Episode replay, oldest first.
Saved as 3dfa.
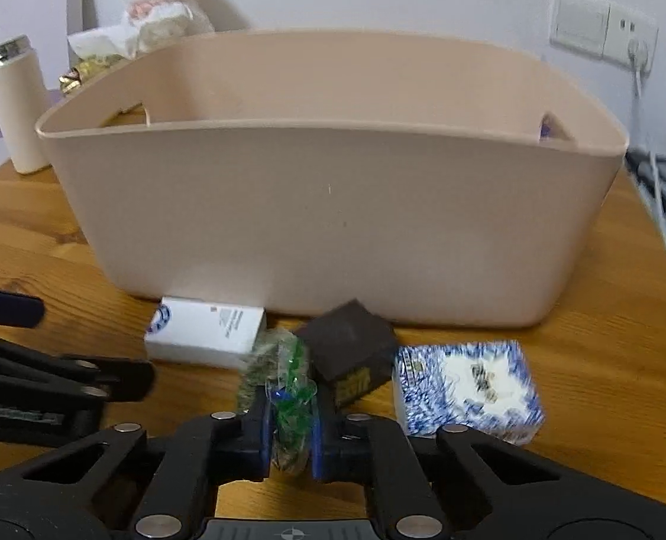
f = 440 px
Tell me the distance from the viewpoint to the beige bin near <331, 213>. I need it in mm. The beige bin near <331, 213> appears at a camera distance of 179 mm.
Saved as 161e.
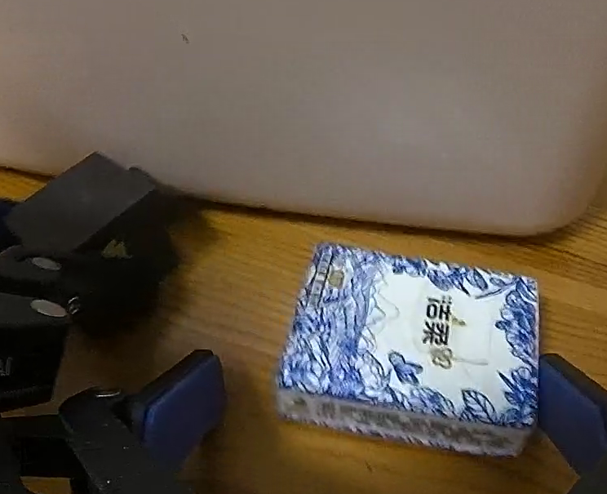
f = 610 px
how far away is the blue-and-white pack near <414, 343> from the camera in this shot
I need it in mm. The blue-and-white pack near <414, 343> sits 146 mm from the camera.
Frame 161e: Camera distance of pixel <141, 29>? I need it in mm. The range from the camera to pixel <141, 29> is 143 mm.
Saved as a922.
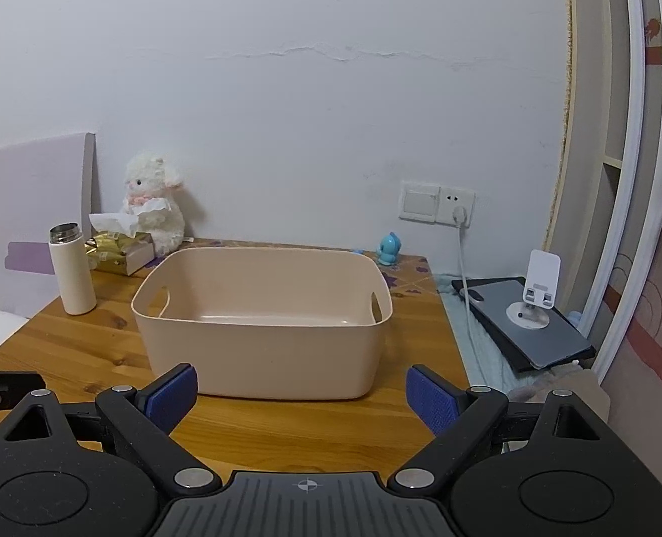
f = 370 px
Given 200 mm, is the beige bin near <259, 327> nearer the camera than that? No
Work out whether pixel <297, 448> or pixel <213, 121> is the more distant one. Seen from the camera, of pixel <297, 448> and pixel <213, 121> the further one is pixel <213, 121>.
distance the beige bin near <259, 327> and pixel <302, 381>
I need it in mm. The actual distance between the beige bin near <259, 327> and pixel <302, 381> is close to 86 mm.
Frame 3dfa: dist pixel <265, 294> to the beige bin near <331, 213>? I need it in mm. The real-world distance between pixel <265, 294> and the beige bin near <331, 213> is approximately 63 mm.
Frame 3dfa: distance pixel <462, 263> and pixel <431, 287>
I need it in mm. A straight line from pixel <462, 263> to pixel <431, 287> would be 21 mm long.
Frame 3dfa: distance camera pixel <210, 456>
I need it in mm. Measured from the camera, pixel <210, 456> is 76 mm away.
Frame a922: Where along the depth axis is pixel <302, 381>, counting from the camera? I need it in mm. Pixel <302, 381> is at a depth of 394 mm.
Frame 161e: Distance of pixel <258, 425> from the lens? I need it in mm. The z-distance from the camera to pixel <258, 425> is 156 mm.
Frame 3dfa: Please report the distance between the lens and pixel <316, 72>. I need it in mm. The distance from the camera to pixel <316, 72> comes out to 329 mm.
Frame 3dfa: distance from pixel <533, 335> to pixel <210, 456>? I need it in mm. The vector from pixel <533, 335> to pixel <210, 456> has a length of 207 mm.
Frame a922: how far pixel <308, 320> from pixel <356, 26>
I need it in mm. The distance from pixel <308, 320> to pixel <356, 26> is 617 mm.
